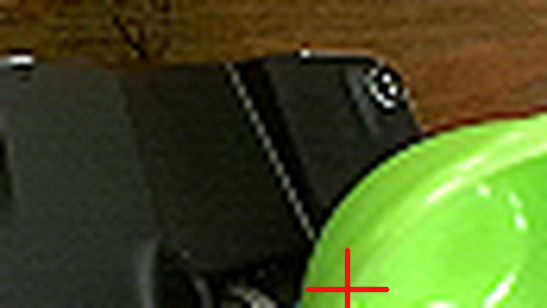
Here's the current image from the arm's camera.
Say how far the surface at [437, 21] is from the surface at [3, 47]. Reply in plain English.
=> Close to 926 mm.
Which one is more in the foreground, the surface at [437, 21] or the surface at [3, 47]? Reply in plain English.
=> The nearer one is the surface at [3, 47].
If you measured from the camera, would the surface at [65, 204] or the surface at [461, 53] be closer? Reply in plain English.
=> That would be the surface at [65, 204].
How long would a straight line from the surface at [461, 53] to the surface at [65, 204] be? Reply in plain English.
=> Best guess: 1086 mm.
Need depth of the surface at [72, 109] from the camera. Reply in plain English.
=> It's about 508 mm away.
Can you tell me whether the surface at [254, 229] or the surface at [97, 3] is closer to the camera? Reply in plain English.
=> The surface at [254, 229] is in front.
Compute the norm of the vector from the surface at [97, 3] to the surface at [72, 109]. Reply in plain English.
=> 433 mm or so.
